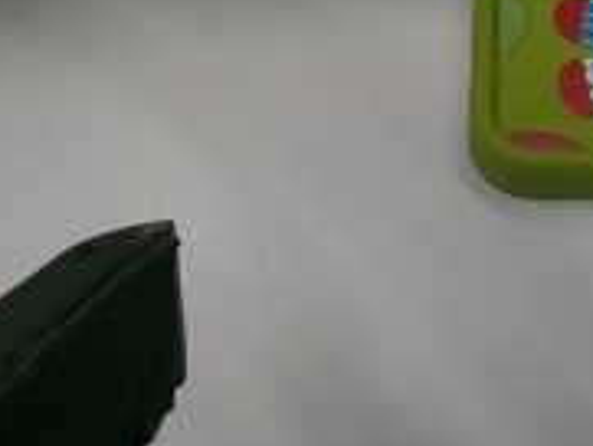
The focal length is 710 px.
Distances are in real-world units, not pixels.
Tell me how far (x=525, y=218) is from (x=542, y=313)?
0.076ft

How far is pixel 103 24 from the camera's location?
21.8cm

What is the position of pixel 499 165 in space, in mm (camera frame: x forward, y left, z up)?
(153, -45, 13)

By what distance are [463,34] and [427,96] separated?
0.024 metres

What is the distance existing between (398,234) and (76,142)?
0.290 feet

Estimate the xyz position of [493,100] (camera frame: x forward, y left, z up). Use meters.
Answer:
(0.160, -0.045, 0.029)

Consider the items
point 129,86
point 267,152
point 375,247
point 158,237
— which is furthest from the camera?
point 129,86

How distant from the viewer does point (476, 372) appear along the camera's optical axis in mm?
139

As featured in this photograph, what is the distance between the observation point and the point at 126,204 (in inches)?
7.12

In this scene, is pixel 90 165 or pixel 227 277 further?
pixel 90 165

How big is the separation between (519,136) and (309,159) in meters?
0.051

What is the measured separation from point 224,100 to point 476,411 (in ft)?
0.341

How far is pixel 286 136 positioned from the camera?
18.1 cm

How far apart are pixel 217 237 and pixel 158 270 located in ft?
0.271

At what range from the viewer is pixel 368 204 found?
6.50 inches

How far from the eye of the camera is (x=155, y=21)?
0.214 metres

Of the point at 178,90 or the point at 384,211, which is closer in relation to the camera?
the point at 384,211

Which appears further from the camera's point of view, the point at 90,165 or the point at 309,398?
the point at 90,165

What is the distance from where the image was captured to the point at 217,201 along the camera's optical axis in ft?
0.575

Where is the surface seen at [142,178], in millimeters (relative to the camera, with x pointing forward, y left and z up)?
(184, 36, 11)

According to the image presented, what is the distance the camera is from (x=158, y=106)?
0.642 ft

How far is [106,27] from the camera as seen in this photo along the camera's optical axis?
0.711ft

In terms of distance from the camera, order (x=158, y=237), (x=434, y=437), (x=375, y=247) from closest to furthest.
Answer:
(x=158, y=237) → (x=434, y=437) → (x=375, y=247)
